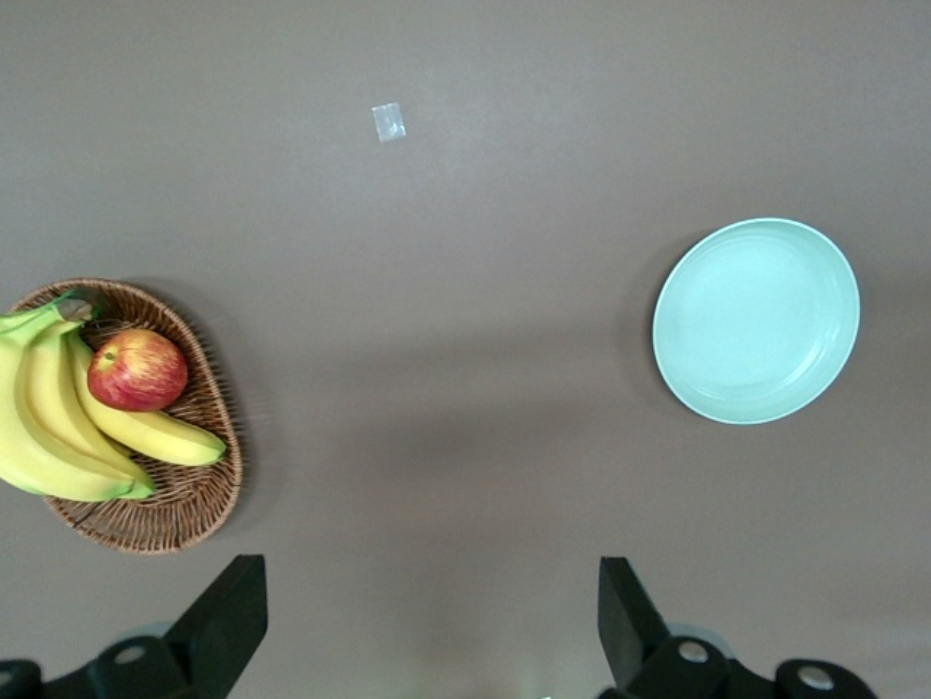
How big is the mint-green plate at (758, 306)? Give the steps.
Real size: about 19.3 cm
Edges: (653, 321), (858, 321)
Size in the image = 858 - 653 = 205 px
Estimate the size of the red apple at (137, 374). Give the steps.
Real size: about 7.2 cm
Edges: (137, 329), (137, 411)
Size in the image = 411 - 329 = 82 px
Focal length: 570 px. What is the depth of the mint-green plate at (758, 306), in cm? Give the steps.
Depth = focal length * real size / size in the image = 570 * 19.3 / 205 = 53.7 cm
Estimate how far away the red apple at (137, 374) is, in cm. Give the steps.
Depth = focal length * real size / size in the image = 570 * 7.2 / 82 = 50.0 cm
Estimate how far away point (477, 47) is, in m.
0.491
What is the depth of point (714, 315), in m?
0.545
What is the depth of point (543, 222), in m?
0.526
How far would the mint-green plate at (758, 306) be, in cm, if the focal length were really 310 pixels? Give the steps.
Depth = focal length * real size / size in the image = 310 * 19.3 / 205 = 29.2 cm
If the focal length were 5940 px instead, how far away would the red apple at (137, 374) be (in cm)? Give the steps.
Depth = focal length * real size / size in the image = 5940 * 7.2 / 82 = 521.6 cm
